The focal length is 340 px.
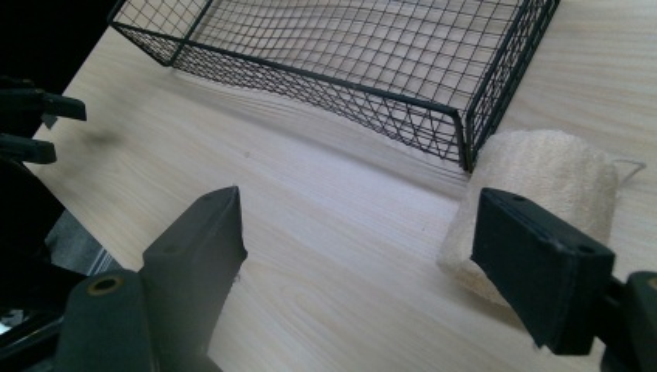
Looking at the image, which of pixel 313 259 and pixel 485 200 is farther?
pixel 313 259

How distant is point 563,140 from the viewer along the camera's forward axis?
5.93 inches

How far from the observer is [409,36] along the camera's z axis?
0.900 ft

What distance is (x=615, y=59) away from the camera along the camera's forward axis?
0.677 ft

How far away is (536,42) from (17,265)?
635 mm

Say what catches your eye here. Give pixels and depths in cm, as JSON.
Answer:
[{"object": "roll", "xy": [544, 174], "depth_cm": 14.8}]

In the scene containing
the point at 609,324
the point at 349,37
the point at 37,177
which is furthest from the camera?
the point at 37,177

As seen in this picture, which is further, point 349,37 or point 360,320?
point 349,37

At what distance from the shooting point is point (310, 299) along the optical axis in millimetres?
234

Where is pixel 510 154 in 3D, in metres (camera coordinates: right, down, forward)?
(0.088, -0.016, 0.160)

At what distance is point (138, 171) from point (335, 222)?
0.245 m

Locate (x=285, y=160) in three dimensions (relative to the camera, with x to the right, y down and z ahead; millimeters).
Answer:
(-35, -22, 285)

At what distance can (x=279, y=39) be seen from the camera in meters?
0.341

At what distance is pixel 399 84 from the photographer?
263 millimetres

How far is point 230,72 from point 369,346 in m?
0.290

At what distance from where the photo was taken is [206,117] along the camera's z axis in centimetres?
34.6

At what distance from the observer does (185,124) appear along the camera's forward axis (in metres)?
0.357

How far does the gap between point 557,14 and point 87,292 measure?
0.299 m
